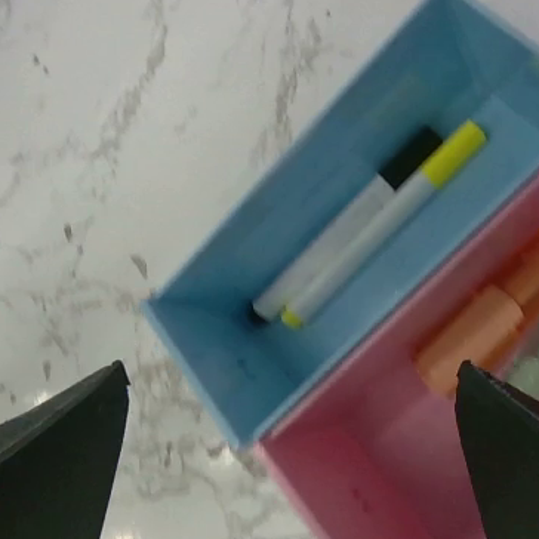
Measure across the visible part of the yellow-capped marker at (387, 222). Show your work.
Real span ≈ 12.2 cm
Edges: (289, 325), (479, 128)
Span in pixels = sqrt((479 - 289)^2 + (325 - 128)^2) = 274 px
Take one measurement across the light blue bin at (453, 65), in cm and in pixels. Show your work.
Real span ≈ 16.4 cm
Edges: (188, 380), (526, 41)
Span in pixels = sqrt((526 - 188)^2 + (380 - 41)^2) = 479 px
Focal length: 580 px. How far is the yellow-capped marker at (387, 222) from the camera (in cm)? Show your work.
Distance = focal length * real span / span in pixels = 580 * 12.2 / 274 = 25.8 cm
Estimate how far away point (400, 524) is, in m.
0.236
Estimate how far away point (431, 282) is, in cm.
19.2
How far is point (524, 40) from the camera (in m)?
0.184
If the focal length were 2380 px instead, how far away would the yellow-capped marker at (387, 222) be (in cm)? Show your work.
Distance = focal length * real span / span in pixels = 2380 * 12.2 / 274 = 106.0 cm
